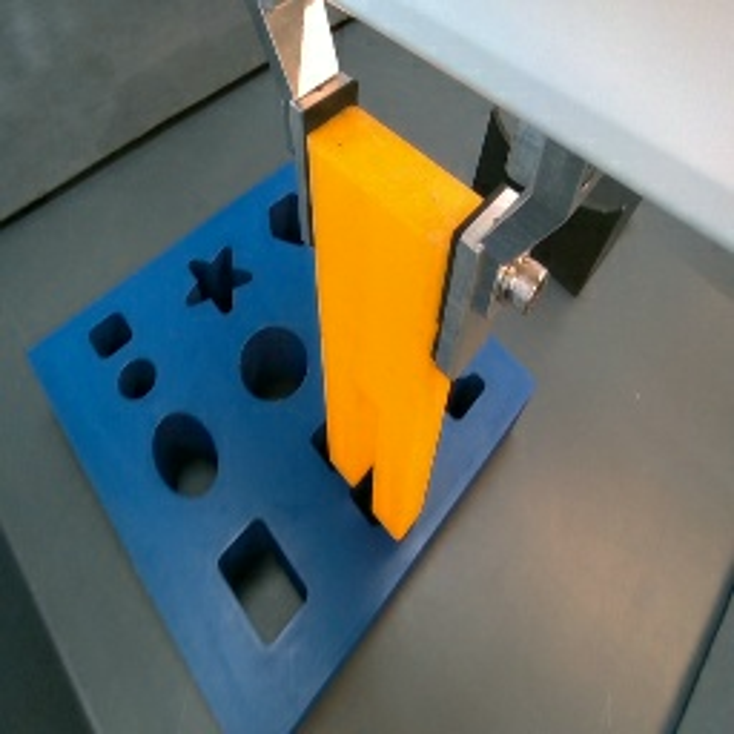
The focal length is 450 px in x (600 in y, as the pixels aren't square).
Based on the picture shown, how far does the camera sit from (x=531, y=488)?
30.3 centimetres

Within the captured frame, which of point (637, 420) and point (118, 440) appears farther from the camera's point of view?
point (637, 420)

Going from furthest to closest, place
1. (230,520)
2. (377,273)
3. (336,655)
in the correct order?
(230,520)
(336,655)
(377,273)

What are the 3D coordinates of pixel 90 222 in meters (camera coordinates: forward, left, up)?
(0.381, 0.229, 0.095)

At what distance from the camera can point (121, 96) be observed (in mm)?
408

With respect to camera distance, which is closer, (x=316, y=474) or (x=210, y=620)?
(x=210, y=620)

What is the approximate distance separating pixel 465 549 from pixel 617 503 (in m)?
0.111

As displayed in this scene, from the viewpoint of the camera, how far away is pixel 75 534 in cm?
27.2

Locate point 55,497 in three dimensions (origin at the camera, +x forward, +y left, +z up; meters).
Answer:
(0.281, 0.191, -0.060)

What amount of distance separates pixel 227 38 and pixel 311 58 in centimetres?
39.9

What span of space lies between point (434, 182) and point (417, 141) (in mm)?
363

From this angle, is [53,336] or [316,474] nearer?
[316,474]

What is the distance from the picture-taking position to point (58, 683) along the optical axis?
0.233m

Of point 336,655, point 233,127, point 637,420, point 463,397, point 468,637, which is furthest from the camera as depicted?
point 233,127

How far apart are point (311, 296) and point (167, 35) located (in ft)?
0.926

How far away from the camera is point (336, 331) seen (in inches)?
6.43

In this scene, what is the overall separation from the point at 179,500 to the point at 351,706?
0.412 feet

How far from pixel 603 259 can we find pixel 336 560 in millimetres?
306

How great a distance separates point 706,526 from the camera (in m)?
0.300

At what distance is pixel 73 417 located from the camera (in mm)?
252

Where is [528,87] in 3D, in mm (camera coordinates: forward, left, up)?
(70, -27, 33)

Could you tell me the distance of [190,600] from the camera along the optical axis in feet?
0.712

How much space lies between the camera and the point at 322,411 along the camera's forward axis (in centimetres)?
26.4
